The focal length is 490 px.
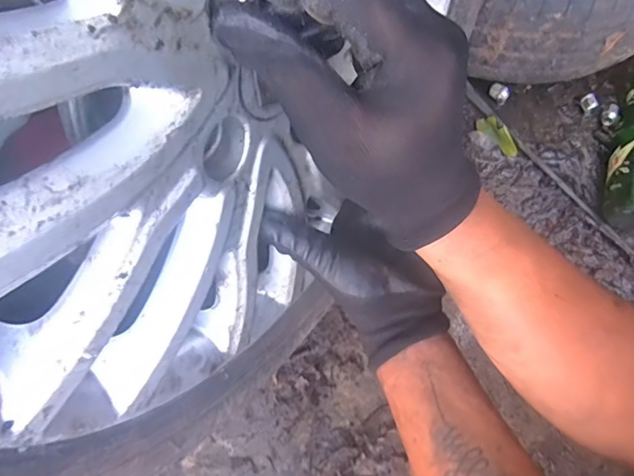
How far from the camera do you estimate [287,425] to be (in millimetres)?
581

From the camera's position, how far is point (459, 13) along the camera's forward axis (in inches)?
15.50

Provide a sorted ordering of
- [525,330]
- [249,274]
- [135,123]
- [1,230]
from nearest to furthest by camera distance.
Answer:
[1,230]
[135,123]
[525,330]
[249,274]

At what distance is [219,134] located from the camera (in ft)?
0.90

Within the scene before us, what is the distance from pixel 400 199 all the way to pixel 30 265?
0.14 meters

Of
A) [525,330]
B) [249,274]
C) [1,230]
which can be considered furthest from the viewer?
[249,274]

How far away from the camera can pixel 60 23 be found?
157mm

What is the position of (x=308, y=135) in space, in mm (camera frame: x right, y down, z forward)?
(-3, -45, 220)

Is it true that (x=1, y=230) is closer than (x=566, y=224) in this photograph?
Yes

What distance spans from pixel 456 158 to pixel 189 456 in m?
0.52

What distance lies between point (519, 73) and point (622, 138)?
0.523 feet

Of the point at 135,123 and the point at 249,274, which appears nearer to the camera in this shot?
the point at 135,123

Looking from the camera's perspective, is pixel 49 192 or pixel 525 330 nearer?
pixel 49 192

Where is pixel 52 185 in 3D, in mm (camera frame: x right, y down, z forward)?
(-89, -18, 182)

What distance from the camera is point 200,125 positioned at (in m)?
0.22

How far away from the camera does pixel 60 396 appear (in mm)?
227

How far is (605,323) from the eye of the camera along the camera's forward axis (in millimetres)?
251

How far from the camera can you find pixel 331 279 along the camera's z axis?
1.053 feet

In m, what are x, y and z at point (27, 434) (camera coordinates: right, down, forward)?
(-0.121, 0.083, 0.223)

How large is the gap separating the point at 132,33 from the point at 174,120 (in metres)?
0.04

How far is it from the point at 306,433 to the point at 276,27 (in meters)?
0.49

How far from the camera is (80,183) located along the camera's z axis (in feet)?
0.61

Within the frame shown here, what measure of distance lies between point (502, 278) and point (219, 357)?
20.3 centimetres
